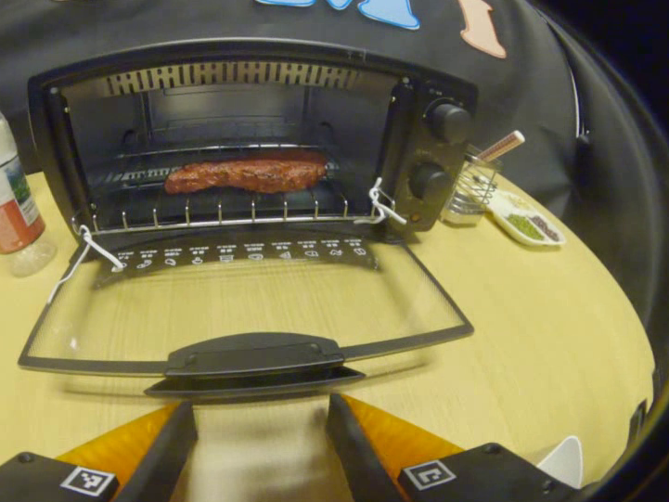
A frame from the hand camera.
[request] Work out how far the spot at pixel (x=317, y=312) is from the camera's viewpoint. Round it. Don't use digits.
[reply] nine inches
[request] How far away from the viewer does the spot at pixel (x=171, y=237) sit? Round it. Don't use digits.
[reply] ten inches
[request] Give the depth of the spot at pixel (x=362, y=156) relative to the camera. Round it. Don't use digits.
[reply] eleven inches
[request] Give the depth of the spot at pixel (x=157, y=75) relative to the camera. Round it. Don't use digits.
[reply] six inches
[request] Say which is nearer to the lens: the spot at pixel (x=353, y=213) or the spot at pixel (x=398, y=96).
[reply] the spot at pixel (x=398, y=96)
